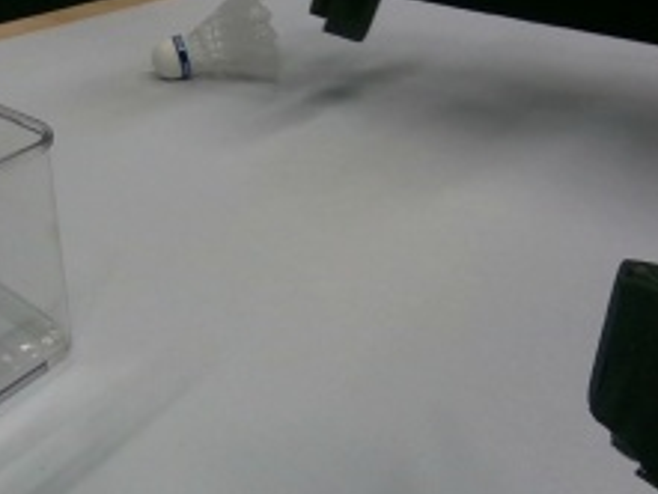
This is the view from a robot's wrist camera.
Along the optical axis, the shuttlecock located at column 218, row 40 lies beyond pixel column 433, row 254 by 15.4 centimetres.
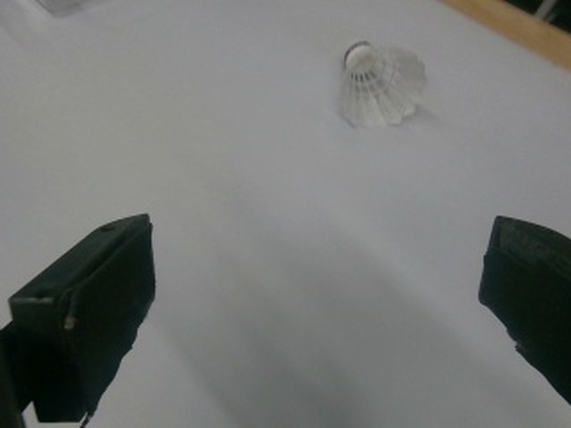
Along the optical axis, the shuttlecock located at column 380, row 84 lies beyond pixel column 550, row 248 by 25.5 centimetres.
